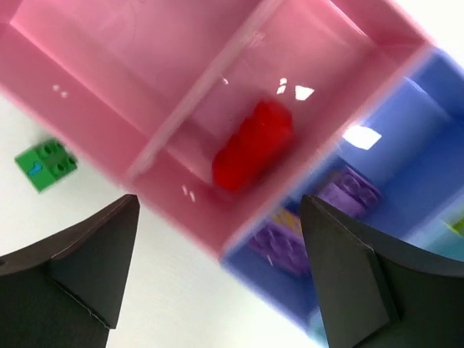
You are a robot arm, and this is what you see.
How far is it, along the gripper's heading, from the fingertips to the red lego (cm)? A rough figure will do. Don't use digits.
six centimetres

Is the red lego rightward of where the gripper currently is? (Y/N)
Y

